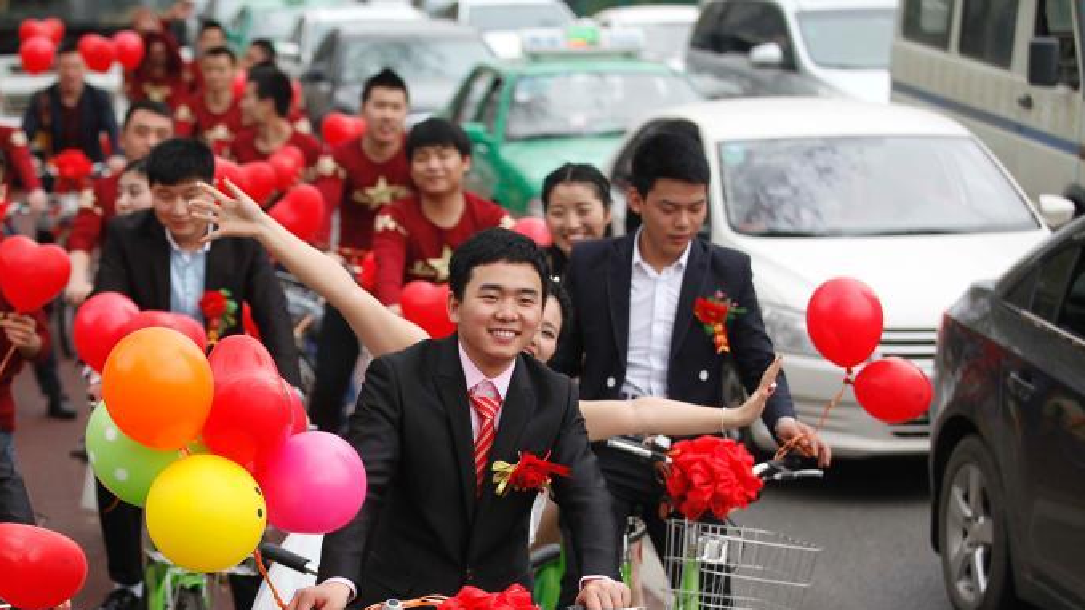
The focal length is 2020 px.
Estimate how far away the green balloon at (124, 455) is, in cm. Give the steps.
Opposite edges: (92, 407), (175, 461)
Real size ≈ 22.6 cm
Apparent size = √((175 - 92)² + (461 - 407)²) = 99 px
Distance from the camera = focal length · real size / apparent size = 2020 · 22.6 / 99 = 461.1 cm
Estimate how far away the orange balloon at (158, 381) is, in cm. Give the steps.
Opposite edges: (158, 326), (158, 451)
Real size ≈ 26.6 cm
Apparent size = 451 - 326 = 125 px
Distance from the camera = focal length · real size / apparent size = 2020 · 26.6 / 125 = 429.9 cm
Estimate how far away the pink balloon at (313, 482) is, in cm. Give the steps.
Opposite edges: (260, 482), (366, 482)
Real size ≈ 23.2 cm
Apparent size = 366 - 260 = 106 px
Distance from the camera = focal length · real size / apparent size = 2020 · 23.2 / 106 = 442.1 cm
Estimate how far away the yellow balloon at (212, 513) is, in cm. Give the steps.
Opposite edges: (144, 513), (266, 513)
Real size ≈ 26.0 cm
Apparent size = 266 - 144 = 122 px
Distance from the camera = focal length · real size / apparent size = 2020 · 26.0 / 122 = 430.5 cm
